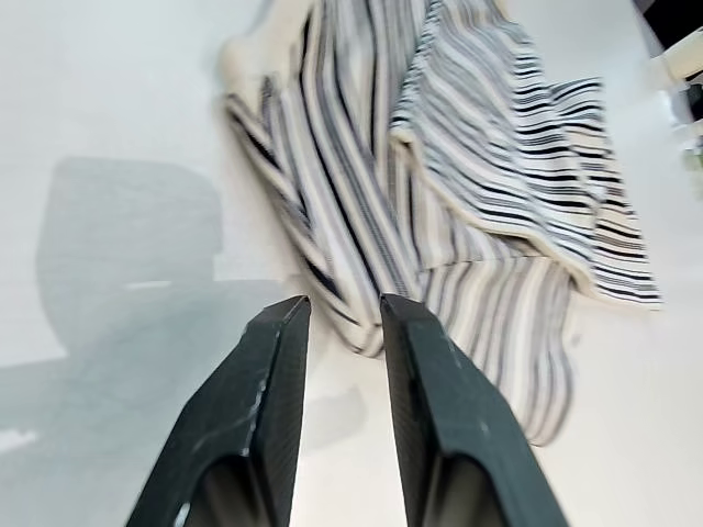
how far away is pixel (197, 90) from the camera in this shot Approximately 13.3 centimeters.
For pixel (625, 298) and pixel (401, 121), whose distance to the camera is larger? Pixel (625, 298).
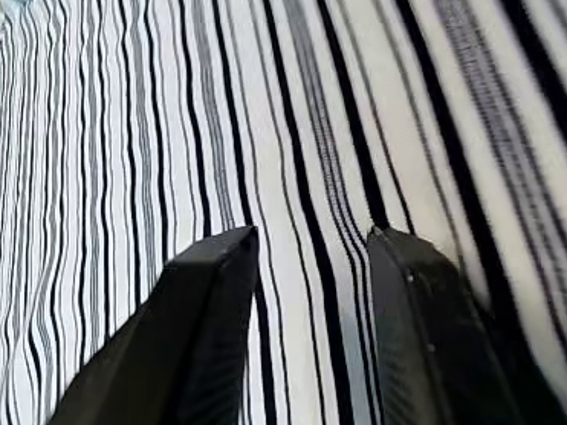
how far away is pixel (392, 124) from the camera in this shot Approximately 10.5 centimeters.
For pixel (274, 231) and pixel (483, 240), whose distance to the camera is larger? Pixel (274, 231).
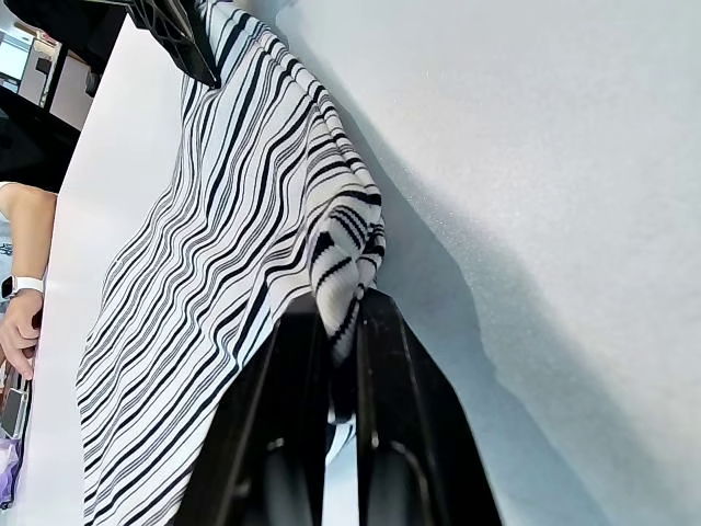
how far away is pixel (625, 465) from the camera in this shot Approximately 6.8 centimeters.
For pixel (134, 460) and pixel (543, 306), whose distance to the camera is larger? Pixel (134, 460).
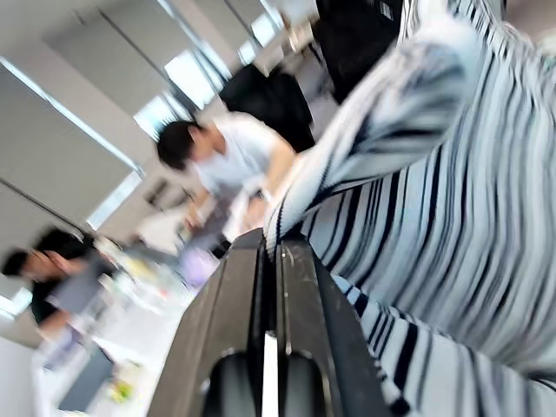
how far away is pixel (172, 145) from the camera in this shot Approximately 93.3 centimeters.
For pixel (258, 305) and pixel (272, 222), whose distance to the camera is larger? Pixel (272, 222).
